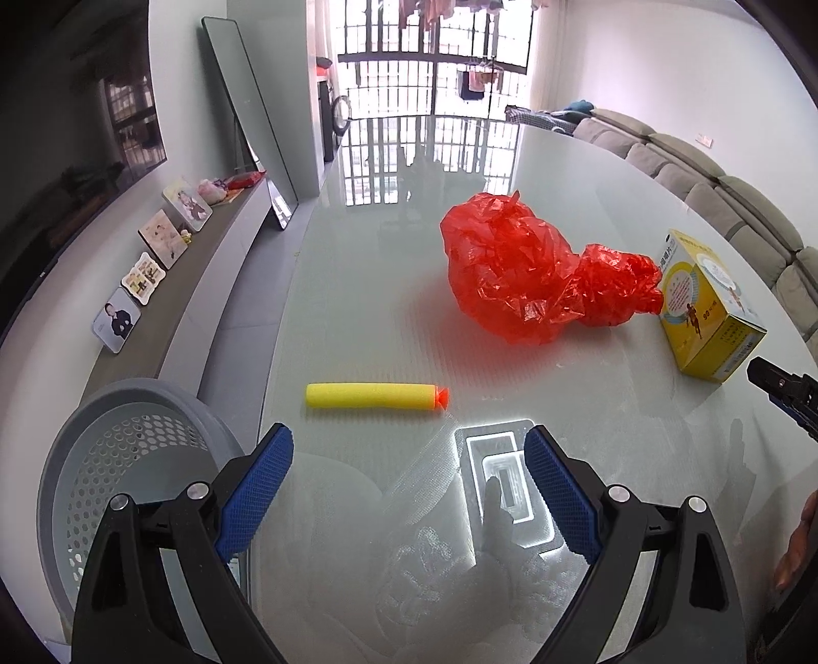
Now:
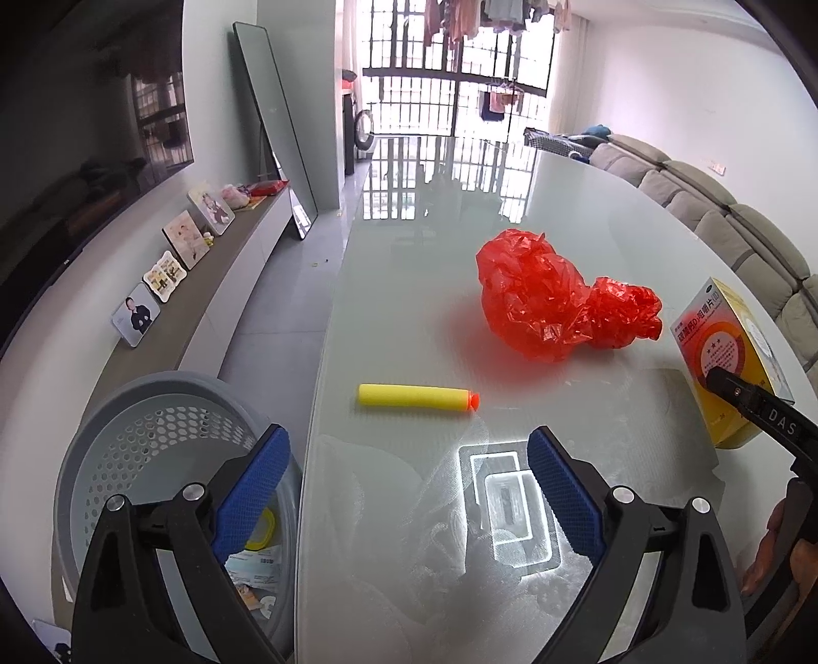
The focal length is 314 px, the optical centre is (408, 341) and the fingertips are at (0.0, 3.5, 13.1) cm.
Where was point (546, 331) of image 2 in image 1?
[527, 308]
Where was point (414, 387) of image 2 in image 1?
[372, 384]
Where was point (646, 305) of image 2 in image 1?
[645, 275]
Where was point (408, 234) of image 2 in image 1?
[392, 218]
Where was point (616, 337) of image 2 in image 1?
[612, 313]
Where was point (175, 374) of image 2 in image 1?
[133, 381]
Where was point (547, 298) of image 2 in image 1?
[527, 269]
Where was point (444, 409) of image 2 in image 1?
[407, 409]
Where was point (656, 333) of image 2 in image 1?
[657, 306]
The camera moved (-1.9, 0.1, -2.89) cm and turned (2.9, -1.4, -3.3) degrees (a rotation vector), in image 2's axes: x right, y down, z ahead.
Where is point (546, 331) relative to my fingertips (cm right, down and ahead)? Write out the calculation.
Same point in image 1: (527, 308)
Lens distortion: small
Corrected for the turn = (527, 308) rotated by (-2.9, 1.4, 3.3) degrees = (537, 331)
Parallax in x = 537 - 546 = -9 px, too small to triangulate
Estimated depth ≈ 17.6 cm
Right of the camera ≈ 8.3 cm
Down from the camera ≈ -0.6 cm
From the fingertips = (right, down, depth) - fingertips = (8.3, -0.6, 17.6) - (0.0, 3.5, 13.1) = (8.3, -4.1, 4.5) cm
Between the fingers? no
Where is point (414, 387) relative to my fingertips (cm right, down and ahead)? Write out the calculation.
Same point in image 1: (372, 384)
Lens distortion: small
Corrected for the turn = (372, 384) rotated by (-2.9, 1.4, 3.3) degrees = (377, 398)
Parallax in x = 377 - 414 = -37 px
Pixels from centre = 377 - 408 = -31 px
Depth = (focal length × move right - pixels from centre × move ahead) / parallax = (314 × (-1.9) - (-31) × (-2.89)) / (-37) = (-596.6 - 89.59) / (-37) = -686.19 / (-37) = 18.5 cm
Right of the camera = (x - centre x) × depth / focal length = (414 - 408) × 18.5 / 314 = 0.4 cm
Down from the camera = (y - centre y) × depth / focal length = (387 - 341) × 18.5 / 314 = 2.7 cm
From the fingertips = (right, down, depth) - fingertips = (0.4, 2.7, 18.5) - (0.0, 3.5, 13.1) = (0.4, -0.8, 5.4) cm
Between the fingers? no
